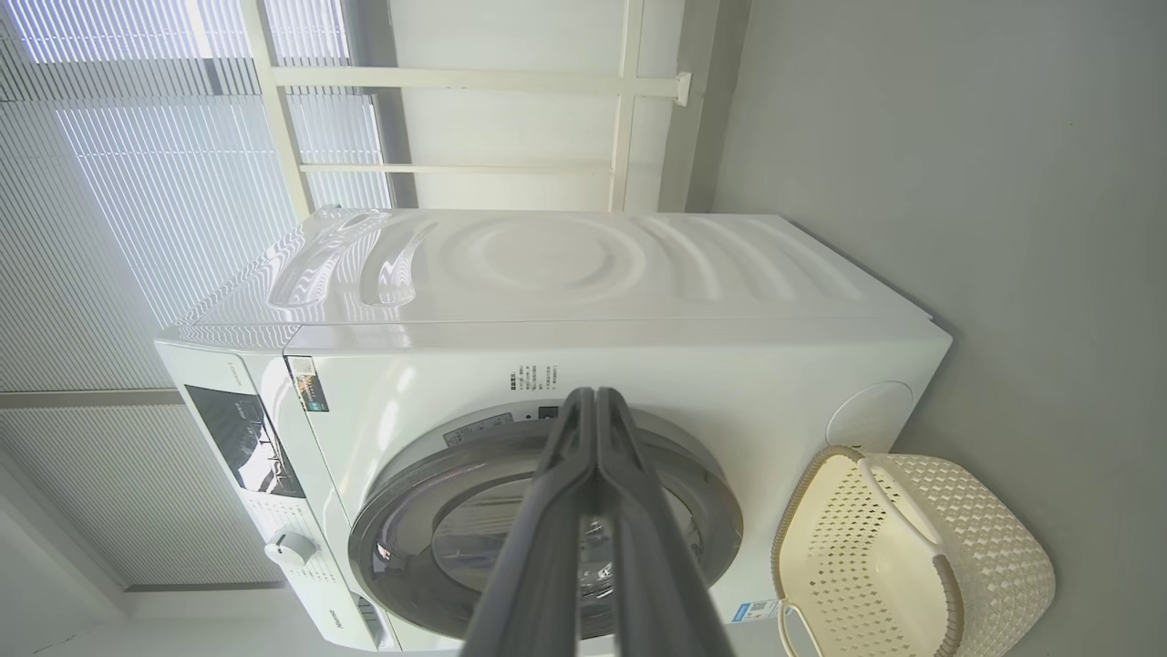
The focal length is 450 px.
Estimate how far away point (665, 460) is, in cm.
45.7
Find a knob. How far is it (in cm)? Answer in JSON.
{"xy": [289, 548], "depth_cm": 59.9}
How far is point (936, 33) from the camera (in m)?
0.51
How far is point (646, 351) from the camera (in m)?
0.45
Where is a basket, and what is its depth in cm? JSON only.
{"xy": [913, 568], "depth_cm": 57.5}
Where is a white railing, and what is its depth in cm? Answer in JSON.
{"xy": [622, 85], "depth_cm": 116.0}
